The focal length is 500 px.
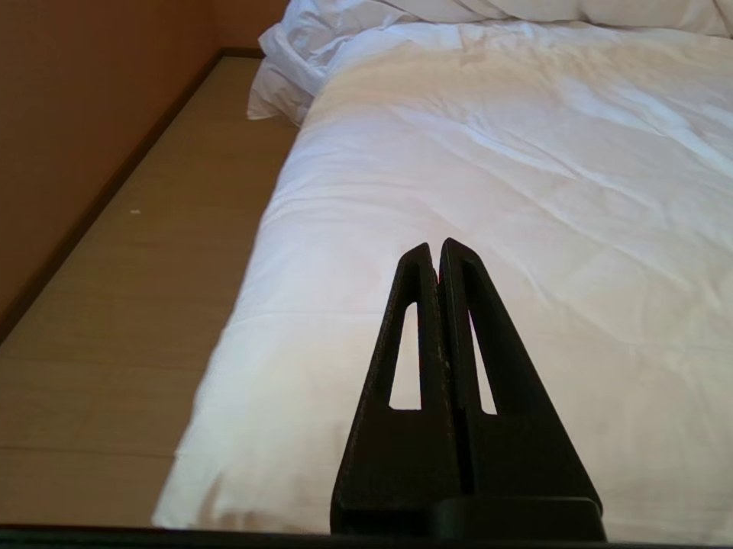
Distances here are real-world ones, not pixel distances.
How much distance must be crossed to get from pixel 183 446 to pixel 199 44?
2174mm

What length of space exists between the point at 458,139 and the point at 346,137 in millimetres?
153

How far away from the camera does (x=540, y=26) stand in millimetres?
1033

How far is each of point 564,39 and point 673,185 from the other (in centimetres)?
53.8

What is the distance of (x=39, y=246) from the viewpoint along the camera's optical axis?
1.261 metres

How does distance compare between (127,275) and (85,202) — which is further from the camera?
(85,202)

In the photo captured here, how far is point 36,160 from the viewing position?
123.7 cm

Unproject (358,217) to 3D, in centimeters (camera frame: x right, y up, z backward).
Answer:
(-0.8, 6.2, -54.4)

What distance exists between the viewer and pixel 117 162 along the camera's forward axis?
1583 millimetres

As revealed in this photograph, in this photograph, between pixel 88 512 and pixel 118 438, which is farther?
pixel 118 438

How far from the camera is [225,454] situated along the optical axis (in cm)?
37.1

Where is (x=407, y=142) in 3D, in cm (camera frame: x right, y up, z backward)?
(5.6, 17.7, -66.4)

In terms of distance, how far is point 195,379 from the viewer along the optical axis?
3.556 ft

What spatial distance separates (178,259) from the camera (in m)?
1.359

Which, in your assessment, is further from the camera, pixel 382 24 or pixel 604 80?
pixel 382 24

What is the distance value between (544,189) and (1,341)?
119.8cm

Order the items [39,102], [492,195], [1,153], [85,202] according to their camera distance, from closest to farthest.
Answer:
[492,195]
[1,153]
[39,102]
[85,202]

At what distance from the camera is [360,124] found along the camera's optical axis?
0.703 metres

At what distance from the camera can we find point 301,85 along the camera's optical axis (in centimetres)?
111.2

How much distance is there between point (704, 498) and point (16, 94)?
144.3 cm

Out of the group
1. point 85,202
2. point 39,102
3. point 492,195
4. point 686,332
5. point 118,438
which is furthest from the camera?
point 85,202

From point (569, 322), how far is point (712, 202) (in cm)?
30.5

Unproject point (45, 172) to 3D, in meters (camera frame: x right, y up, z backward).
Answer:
(-0.794, 0.252, -1.268)
